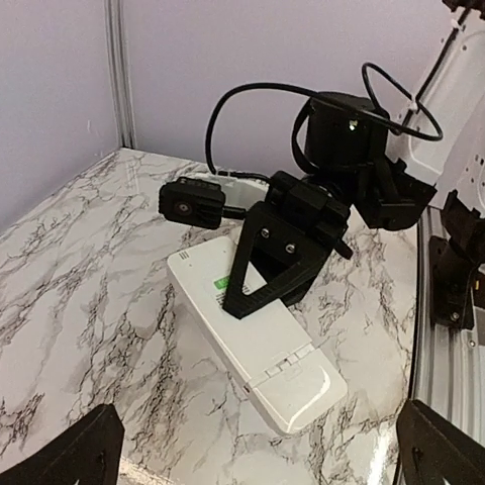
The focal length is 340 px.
Measured sideways from the fingers, the position of the small green label is 2.4 centimetres to the left.
Only counting the approach direction, the small green label is forward of the fingertip plane by 13.3 centimetres.
